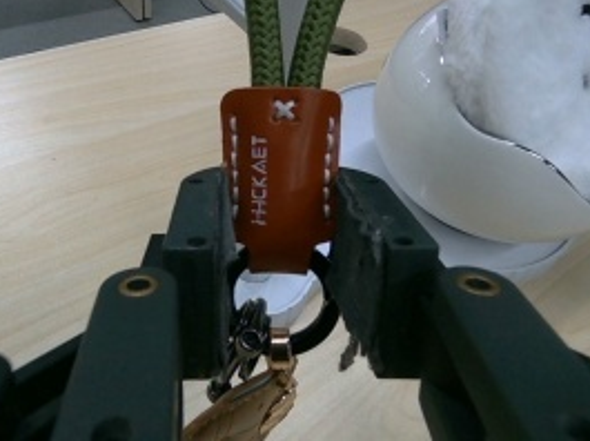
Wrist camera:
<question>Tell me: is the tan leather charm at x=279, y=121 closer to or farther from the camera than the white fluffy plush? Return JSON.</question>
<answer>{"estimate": "closer"}</answer>
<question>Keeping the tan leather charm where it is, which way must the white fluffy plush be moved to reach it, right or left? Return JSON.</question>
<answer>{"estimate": "left"}</answer>
